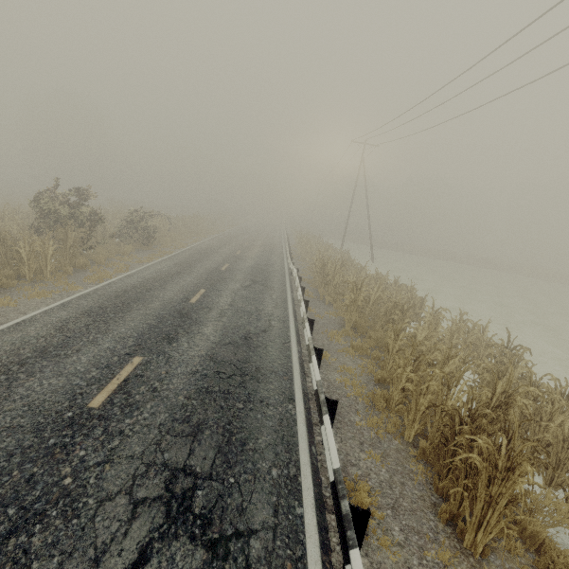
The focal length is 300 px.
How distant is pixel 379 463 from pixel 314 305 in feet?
29.0

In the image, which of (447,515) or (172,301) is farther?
(172,301)

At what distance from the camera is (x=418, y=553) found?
13.0 feet

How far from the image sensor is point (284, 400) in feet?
20.8

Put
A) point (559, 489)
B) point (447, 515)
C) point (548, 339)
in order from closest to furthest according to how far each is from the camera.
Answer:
point (447, 515) → point (559, 489) → point (548, 339)

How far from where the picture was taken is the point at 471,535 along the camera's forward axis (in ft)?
13.4

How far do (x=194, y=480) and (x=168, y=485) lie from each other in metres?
0.33

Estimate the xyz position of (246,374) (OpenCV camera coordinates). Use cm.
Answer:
(-87, 207, 700)

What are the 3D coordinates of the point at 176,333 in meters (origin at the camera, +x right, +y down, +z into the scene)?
(-2.94, 1.34, 8.30)

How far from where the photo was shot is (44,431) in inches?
180

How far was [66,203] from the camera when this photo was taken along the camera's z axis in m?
14.8

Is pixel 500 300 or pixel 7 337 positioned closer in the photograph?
pixel 7 337

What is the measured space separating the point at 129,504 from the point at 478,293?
32002mm

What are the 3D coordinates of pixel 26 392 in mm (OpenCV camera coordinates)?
(-4434, 1858, 5302)

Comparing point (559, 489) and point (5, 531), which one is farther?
point (559, 489)

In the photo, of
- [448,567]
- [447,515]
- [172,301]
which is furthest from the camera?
[172,301]

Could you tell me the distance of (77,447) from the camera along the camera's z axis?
14.4ft
